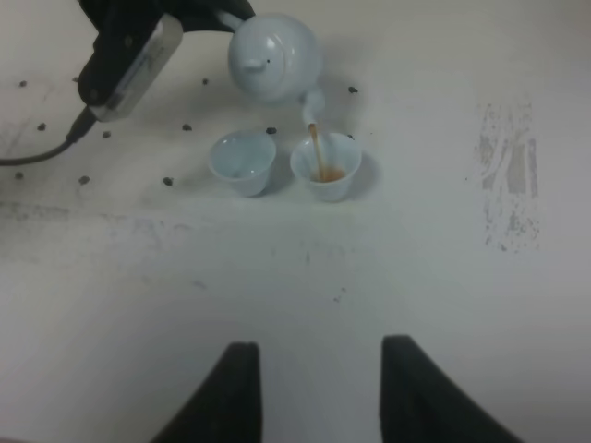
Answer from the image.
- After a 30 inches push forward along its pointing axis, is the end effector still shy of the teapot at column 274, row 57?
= No.
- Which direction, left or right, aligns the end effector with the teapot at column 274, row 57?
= left
